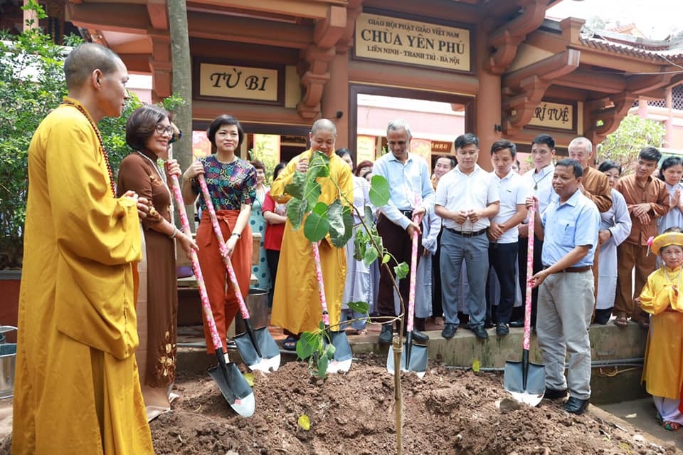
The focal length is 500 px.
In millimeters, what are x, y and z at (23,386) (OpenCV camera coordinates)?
(-1195, 596, 1878)

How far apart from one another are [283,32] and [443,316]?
4025mm

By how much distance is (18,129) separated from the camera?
3.83 m

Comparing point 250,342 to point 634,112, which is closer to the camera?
point 250,342

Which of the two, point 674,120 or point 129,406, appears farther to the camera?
point 674,120

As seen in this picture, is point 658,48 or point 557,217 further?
point 658,48

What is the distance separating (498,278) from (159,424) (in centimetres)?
305

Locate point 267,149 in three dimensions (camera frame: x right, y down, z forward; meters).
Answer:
(-2.19, -2.30, 14.72)

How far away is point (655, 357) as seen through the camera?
4.66m

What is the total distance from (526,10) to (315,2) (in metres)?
3.15

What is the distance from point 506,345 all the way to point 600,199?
1.59 meters

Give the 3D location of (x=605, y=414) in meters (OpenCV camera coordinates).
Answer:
(1.86, 1.32, 3.52)

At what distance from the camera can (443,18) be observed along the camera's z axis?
24.2 ft

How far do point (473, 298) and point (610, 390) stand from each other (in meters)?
2.34

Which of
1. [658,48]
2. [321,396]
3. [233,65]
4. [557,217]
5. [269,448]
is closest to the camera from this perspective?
[269,448]

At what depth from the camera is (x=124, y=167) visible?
271cm

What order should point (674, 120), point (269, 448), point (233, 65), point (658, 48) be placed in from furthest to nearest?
1. point (674, 120)
2. point (658, 48)
3. point (233, 65)
4. point (269, 448)

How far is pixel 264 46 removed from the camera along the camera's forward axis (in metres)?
6.72

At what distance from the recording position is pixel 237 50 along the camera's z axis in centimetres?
659

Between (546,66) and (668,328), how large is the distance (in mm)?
3979

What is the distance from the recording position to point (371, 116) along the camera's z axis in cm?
1614

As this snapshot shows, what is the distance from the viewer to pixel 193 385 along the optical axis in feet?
11.1

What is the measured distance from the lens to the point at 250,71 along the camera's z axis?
263 inches
